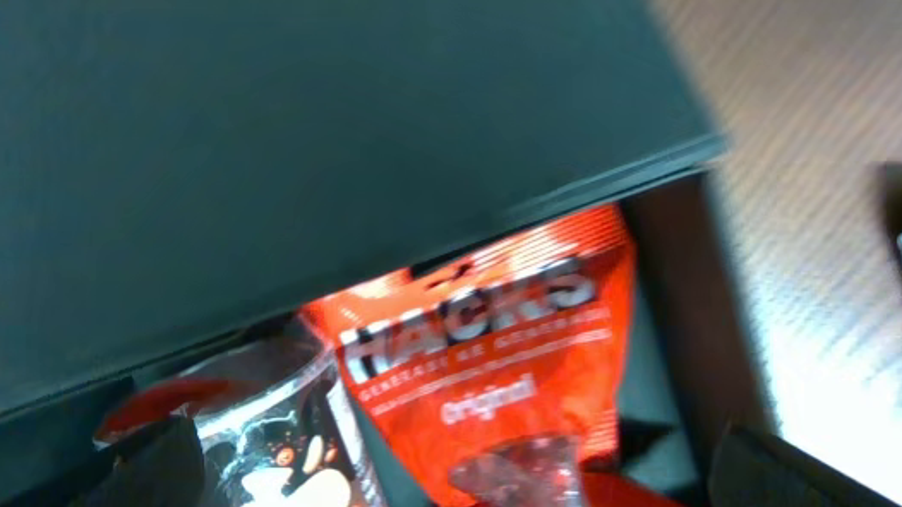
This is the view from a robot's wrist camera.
Sideways adjustment for the lid near [220, 124] (cm)?
left by 5.5
how much further does the gripper need to advance to be level with the lid near [220, 124]
Give it in cm. Just the number.
6.3
Operator here: in the gripper camera, should I jog up or down to aim at the lid near [220, 124]?
up
